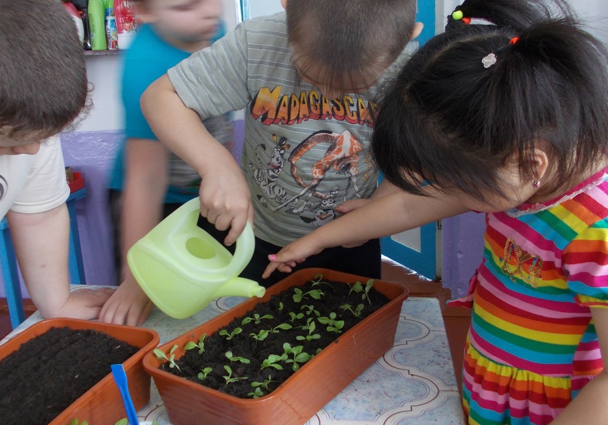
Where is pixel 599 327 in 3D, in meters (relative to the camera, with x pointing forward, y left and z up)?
(0.68, -0.36, -0.14)

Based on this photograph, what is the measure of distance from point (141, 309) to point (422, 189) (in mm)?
598

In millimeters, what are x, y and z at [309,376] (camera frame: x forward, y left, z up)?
(731, -7, -217)

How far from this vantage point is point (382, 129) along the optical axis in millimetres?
726

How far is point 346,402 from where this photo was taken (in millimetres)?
799

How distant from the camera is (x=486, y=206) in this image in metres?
0.71

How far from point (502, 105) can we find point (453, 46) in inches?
4.9

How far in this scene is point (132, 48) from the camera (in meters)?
1.19

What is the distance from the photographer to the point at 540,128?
63cm

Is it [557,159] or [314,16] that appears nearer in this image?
[557,159]

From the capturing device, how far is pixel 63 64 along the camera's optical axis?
2.50 ft

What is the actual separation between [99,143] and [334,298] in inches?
87.1

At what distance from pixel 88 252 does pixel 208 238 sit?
7.20 ft

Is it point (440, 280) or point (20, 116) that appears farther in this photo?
point (440, 280)

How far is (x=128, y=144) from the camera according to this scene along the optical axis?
4.04 feet

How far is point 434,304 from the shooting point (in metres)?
1.09

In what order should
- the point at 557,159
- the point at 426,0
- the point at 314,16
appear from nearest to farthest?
1. the point at 557,159
2. the point at 314,16
3. the point at 426,0

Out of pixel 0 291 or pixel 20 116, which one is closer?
pixel 20 116

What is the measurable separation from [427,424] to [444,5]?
1.97 metres

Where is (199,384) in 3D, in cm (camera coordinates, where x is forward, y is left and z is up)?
(70, 13, -22)

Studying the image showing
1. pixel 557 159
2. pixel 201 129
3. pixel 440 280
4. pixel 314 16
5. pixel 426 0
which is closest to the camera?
pixel 557 159

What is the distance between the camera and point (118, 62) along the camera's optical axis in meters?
2.75

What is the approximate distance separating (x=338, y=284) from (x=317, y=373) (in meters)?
0.30
